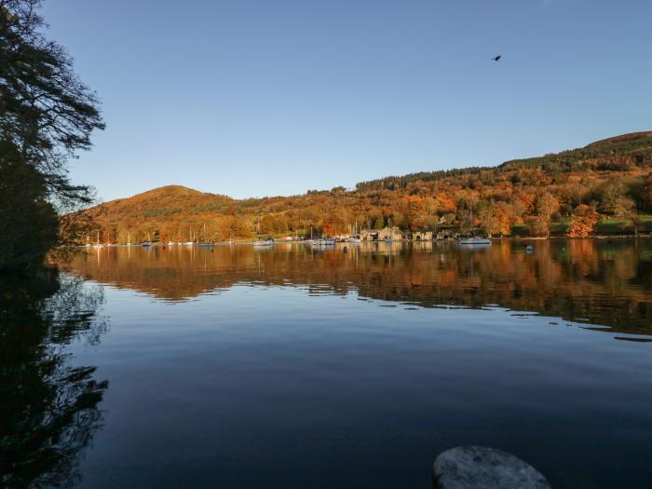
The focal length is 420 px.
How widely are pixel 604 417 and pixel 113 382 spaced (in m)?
13.3

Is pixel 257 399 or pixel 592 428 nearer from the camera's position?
pixel 592 428

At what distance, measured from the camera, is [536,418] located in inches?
384

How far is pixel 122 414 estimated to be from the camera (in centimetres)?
1038

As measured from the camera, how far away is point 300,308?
2633cm

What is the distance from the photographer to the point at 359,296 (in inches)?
1214

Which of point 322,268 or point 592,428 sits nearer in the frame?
point 592,428

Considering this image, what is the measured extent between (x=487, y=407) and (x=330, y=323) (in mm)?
11755

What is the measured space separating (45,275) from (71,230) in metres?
27.7

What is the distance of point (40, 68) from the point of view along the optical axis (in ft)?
82.4

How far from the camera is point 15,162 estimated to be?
16281 mm

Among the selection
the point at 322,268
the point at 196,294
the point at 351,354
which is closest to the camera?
the point at 351,354

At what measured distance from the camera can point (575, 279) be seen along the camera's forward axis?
36688 mm

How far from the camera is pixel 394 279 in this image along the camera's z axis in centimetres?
4084

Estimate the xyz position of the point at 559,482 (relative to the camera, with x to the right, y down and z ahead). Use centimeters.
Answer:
(399, 407, 720)

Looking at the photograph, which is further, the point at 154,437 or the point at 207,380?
the point at 207,380

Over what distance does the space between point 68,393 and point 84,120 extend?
2481cm

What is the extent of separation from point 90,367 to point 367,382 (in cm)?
947

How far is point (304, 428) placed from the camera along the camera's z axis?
30.9 ft

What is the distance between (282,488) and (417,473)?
7.89 ft

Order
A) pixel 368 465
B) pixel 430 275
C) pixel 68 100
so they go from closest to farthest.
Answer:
1. pixel 368 465
2. pixel 68 100
3. pixel 430 275

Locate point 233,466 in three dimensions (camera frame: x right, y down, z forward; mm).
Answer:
(-1744, 4171, 7930)

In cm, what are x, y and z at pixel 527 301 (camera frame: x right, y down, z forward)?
(1270, 358, 2655)
